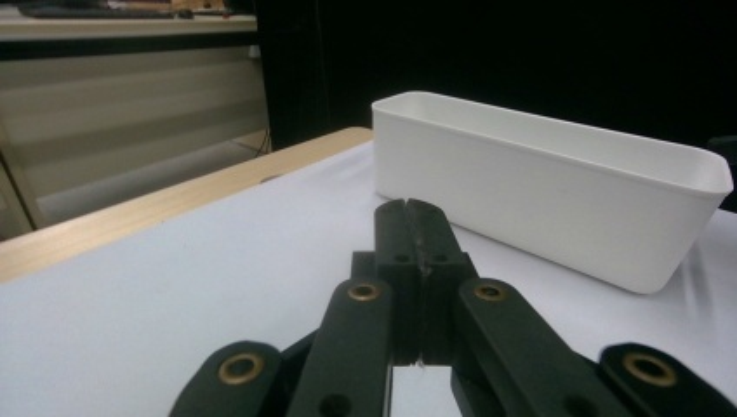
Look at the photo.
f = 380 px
(1) Which is the far one, the point at (289, 117) or the point at (600, 285)?
Solution: the point at (289, 117)
(2) Which is the far one, the point at (47, 150) or the point at (494, 235)?
Solution: the point at (47, 150)
(3) Which is the far one, the point at (99, 304) or the point at (205, 167)?
Solution: the point at (205, 167)
(4) how far away is the point at (305, 198) from the camera in this shot
[cm]
Solution: approx. 38.7 cm
